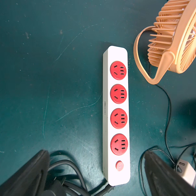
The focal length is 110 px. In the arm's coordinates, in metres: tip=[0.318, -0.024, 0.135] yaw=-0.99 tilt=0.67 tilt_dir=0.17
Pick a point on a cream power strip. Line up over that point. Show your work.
Cream power strip: at (116, 115)
Where the gripper would land: (78, 132)
Error right in the picture ≈ 0.066 m
Error up in the picture ≈ 0.030 m
Picture right, in the arm's axes = (cos(yaw), sin(yaw)) = (cos(-0.99), sin(-0.99)) = (0.549, -0.836)
Picture up, in the arm's axes = (-sin(yaw), cos(yaw)) = (0.836, 0.549)
Move = error right × picture right + error up × picture up = 0.066 × (0.549, -0.836) + 0.030 × (0.836, 0.549) = (0.061, -0.039) m
New position = tip + move = (0.318, -0.024) + (0.061, -0.039) = (0.379, -0.063) m
Length of the move = √(0.061² + (-0.039)²) = 0.072 m
Already lined up (within 0.02 m)? 0.072 ≥ 0.02, so no
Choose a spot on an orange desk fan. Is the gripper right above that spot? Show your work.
Orange desk fan: at (179, 37)
Where the gripper would land: (78, 132)
Error right in the picture ≈ 0.142 m
Error up in the picture ≈ 0.146 m
Picture right, in the arm's axes = (cos(yaw), sin(yaw)) = (cos(-0.99), sin(-0.99)) = (0.549, -0.836)
Picture up, in the arm's axes = (-sin(yaw), cos(yaw)) = (0.836, 0.549)
Move = error right × picture right + error up × picture up = 0.142 × (0.549, -0.836) + 0.146 × (0.836, 0.549) = (0.200, -0.039) m
New position = tip + move = (0.318, -0.024) + (0.200, -0.039) = (0.518, -0.063) m
Length of the move = √(0.200² + (-0.039)²) = 0.204 m
Lined up (within 0.02 m)? 0.204 ≥ 0.02, so no
